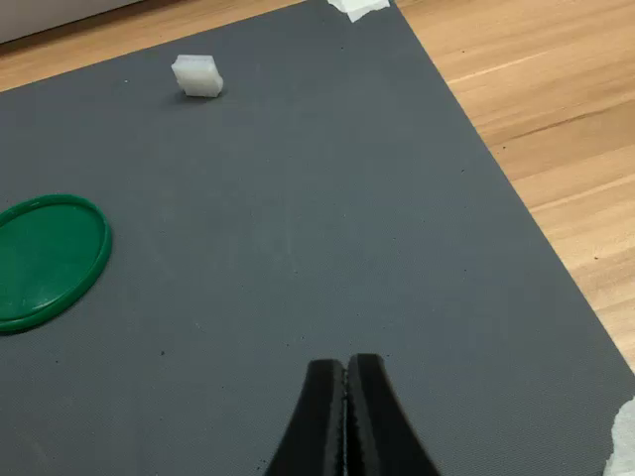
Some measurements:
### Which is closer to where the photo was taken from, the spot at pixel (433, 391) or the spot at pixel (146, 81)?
The spot at pixel (433, 391)

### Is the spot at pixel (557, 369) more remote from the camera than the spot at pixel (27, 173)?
Nope

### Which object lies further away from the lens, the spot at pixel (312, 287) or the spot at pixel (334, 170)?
The spot at pixel (334, 170)

